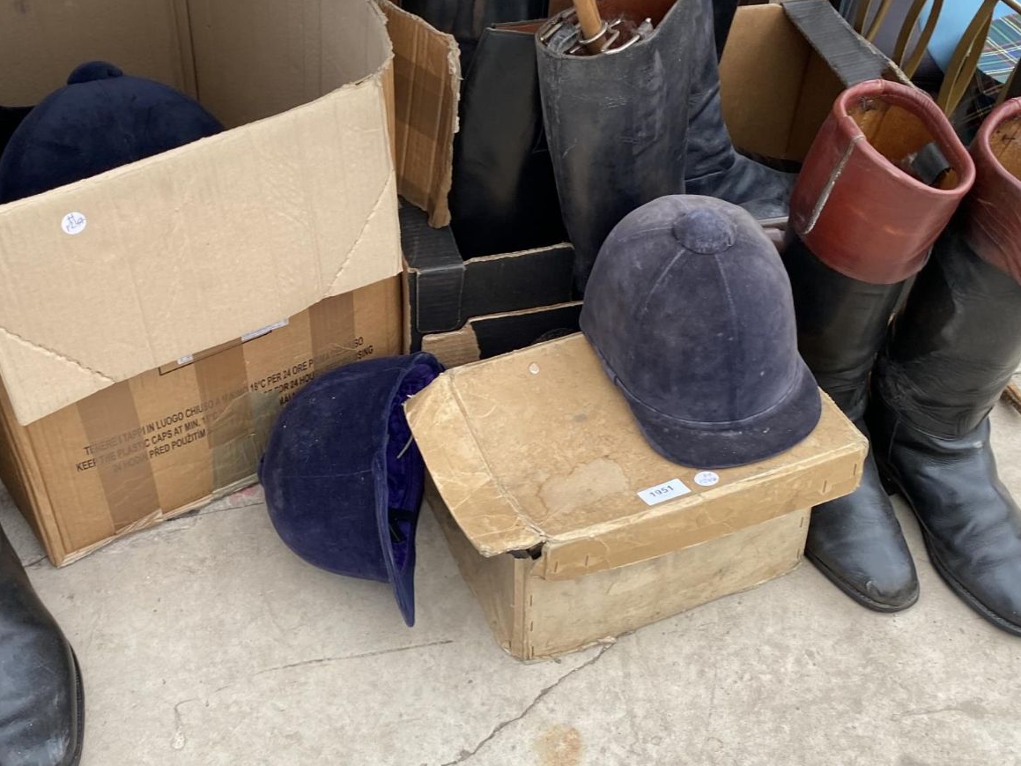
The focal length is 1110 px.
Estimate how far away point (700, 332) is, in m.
1.136
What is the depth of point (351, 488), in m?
1.288
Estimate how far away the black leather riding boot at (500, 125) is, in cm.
141.4
